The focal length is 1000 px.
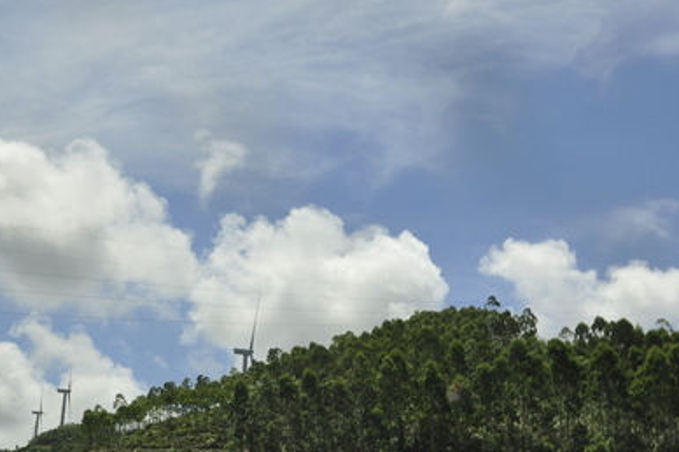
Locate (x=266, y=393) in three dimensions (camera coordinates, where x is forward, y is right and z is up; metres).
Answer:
(61.48, -4.52, -10.42)

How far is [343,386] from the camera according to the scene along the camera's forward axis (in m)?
59.4

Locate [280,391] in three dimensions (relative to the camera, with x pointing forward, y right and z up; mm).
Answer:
(60784, -3602, -10181)

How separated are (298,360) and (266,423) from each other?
13.6 m

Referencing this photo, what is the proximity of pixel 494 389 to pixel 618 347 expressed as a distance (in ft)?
37.8

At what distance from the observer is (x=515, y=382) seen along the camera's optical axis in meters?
56.2

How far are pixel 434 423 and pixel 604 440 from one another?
9.62 metres

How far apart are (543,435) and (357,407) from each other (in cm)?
1073

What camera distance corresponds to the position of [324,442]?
58778mm

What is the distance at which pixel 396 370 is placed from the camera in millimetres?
58964

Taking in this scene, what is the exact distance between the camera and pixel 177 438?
78.3 m

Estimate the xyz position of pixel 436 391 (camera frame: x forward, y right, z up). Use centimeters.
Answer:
(5722, 552, -949)

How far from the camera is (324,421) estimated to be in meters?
59.3

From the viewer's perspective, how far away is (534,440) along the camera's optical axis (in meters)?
54.6

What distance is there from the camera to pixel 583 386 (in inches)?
2172

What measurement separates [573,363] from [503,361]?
3809 mm

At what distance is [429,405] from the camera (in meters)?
57.7

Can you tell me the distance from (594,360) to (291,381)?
58.5 feet
